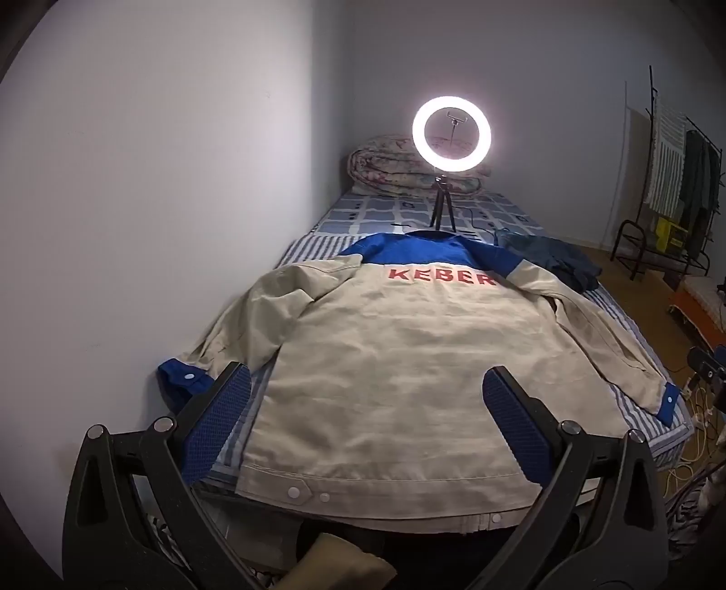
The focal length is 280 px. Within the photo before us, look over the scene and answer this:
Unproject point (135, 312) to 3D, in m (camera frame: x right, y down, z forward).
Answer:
(-0.288, 0.029, 0.270)

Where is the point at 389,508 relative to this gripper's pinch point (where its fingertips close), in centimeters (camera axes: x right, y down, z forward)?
(2.8, 20.0, 10.5)

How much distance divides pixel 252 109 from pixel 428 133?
0.56 meters

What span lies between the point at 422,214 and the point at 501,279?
560 millimetres

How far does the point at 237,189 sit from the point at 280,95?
30.6 centimetres

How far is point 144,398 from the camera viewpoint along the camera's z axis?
27.4 cm

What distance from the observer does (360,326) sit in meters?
0.50

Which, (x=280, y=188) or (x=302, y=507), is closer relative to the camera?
(x=302, y=507)

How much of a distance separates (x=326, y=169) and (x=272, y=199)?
19.20 inches

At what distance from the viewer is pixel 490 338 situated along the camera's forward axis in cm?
46.7

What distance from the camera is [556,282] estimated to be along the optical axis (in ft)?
1.78

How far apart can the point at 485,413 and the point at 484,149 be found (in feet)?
2.62

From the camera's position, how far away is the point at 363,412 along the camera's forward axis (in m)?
0.35

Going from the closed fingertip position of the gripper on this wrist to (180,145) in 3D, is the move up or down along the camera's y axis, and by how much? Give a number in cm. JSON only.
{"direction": "up", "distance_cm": 24.1}

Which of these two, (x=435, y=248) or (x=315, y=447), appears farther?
(x=435, y=248)

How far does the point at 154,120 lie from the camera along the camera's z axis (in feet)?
0.77

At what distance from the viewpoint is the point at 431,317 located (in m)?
0.52

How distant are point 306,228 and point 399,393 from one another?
69.1cm

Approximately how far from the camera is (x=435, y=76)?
1.34 m

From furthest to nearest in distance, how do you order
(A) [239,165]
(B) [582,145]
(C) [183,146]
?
(B) [582,145]
(A) [239,165]
(C) [183,146]

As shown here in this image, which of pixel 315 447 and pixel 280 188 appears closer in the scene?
pixel 315 447

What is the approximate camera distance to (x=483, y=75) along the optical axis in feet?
4.26

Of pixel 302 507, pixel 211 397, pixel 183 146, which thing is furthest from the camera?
pixel 183 146

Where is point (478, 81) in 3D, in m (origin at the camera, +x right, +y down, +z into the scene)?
(0.735, -1.337, 1.329)

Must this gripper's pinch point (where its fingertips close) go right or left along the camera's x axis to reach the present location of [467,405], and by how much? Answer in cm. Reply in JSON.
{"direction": "right", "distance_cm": 14.3}

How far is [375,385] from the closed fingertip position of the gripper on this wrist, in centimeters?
27.7

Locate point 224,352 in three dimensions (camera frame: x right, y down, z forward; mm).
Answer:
(-224, 101, 407)
